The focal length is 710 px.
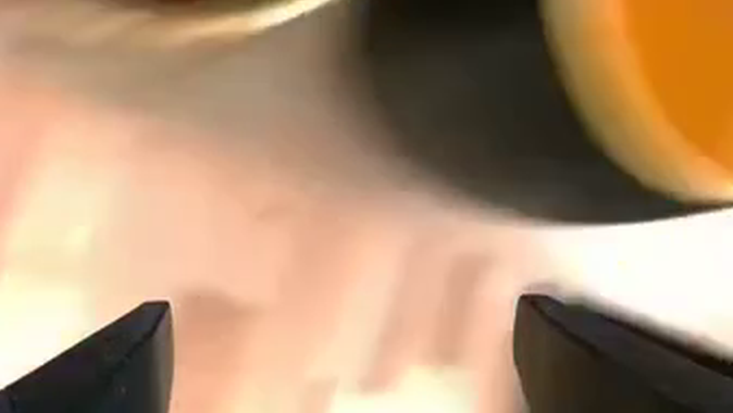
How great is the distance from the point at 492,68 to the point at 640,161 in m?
0.035

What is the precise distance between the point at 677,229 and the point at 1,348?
17.24 inches

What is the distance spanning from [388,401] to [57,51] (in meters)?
0.264

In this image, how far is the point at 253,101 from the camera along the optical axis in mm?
370

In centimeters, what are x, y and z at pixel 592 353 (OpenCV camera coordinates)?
(2.7, 1.8, 8.8)

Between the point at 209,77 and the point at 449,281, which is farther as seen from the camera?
the point at 449,281

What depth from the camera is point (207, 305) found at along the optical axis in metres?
0.363

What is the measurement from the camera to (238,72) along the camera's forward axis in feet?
1.199

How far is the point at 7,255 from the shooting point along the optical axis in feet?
1.036

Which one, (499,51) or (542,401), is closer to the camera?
(542,401)

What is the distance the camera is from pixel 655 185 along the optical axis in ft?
0.500

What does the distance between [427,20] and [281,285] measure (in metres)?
0.236

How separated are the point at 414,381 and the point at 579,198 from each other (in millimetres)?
276

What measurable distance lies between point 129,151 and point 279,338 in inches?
5.08

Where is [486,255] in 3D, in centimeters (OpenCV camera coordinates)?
(7.1, 3.0, 44.3)

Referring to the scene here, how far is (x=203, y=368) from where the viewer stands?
36.3cm

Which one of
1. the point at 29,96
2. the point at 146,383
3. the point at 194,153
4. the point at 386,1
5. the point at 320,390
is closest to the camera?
the point at 146,383

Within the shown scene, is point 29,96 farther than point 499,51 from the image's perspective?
Yes

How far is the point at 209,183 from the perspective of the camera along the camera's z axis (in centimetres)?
36.1

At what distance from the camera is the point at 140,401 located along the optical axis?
0.277ft

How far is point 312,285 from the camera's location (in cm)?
39.0

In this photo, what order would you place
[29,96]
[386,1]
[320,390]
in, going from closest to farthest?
[386,1]
[29,96]
[320,390]

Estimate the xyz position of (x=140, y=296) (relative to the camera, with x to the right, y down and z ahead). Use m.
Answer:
(-0.115, 0.046, 0.346)
